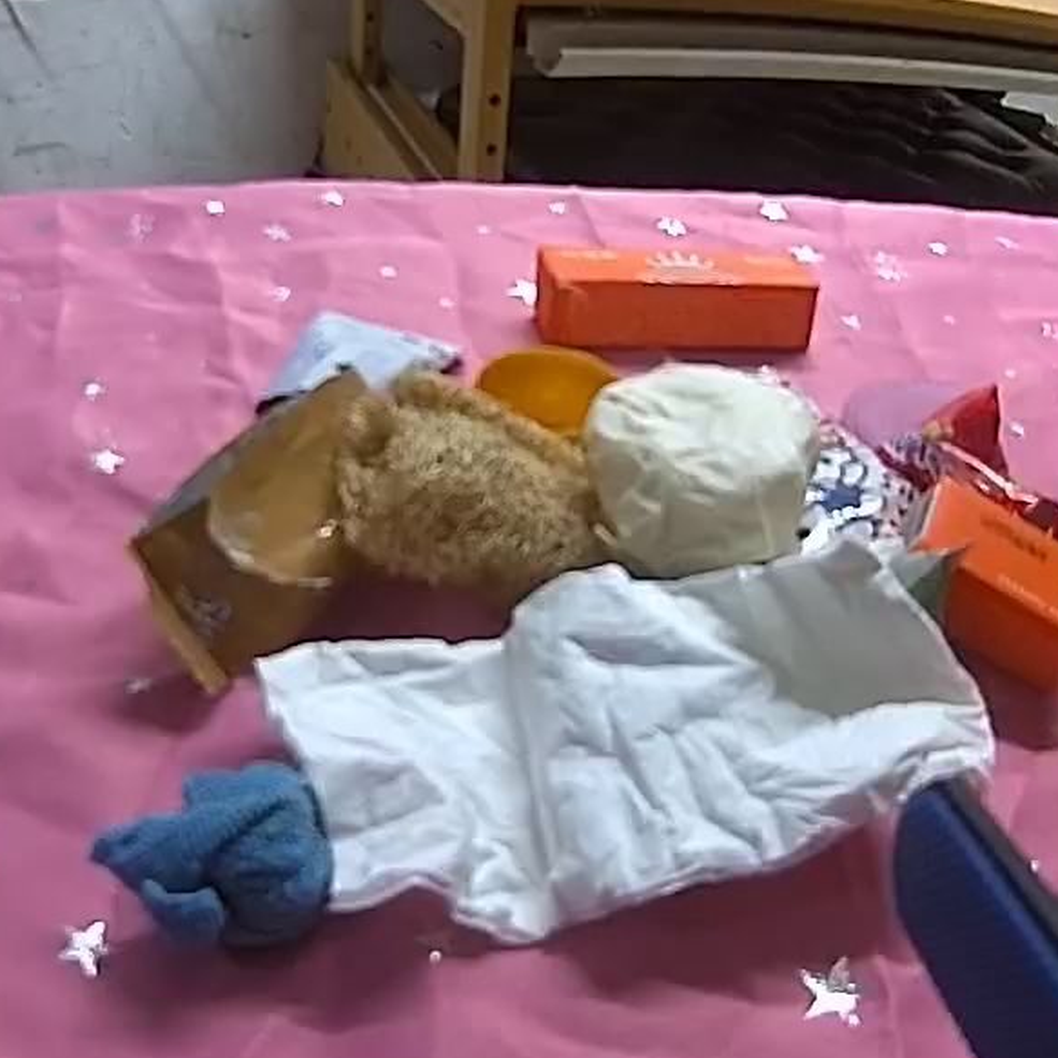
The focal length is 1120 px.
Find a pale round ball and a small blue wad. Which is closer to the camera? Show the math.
Pale round ball: at (701, 465), depth ≈ 22.8 cm
Small blue wad: at (225, 855), depth ≈ 17.4 cm
Depths: 17.4 < 22.8
Closer: small blue wad
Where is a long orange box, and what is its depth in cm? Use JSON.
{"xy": [679, 298], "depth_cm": 34.5}
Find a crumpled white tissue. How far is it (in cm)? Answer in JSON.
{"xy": [634, 761], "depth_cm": 19.6}
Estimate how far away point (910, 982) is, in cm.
18.1
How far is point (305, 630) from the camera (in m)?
0.243
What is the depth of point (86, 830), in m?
0.203
